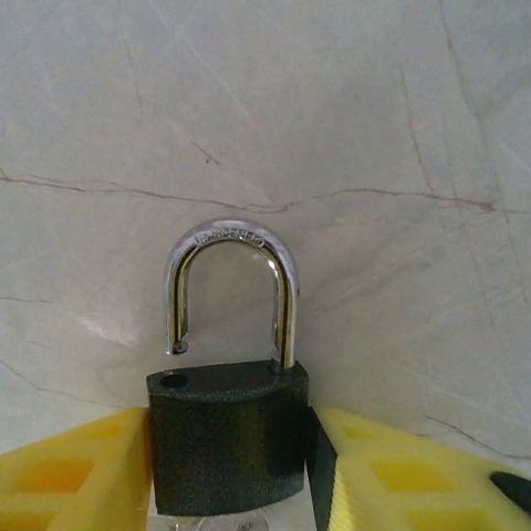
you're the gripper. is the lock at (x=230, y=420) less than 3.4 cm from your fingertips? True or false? true
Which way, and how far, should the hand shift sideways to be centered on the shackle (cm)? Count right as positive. 0.3
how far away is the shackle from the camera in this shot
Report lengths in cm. 8.5
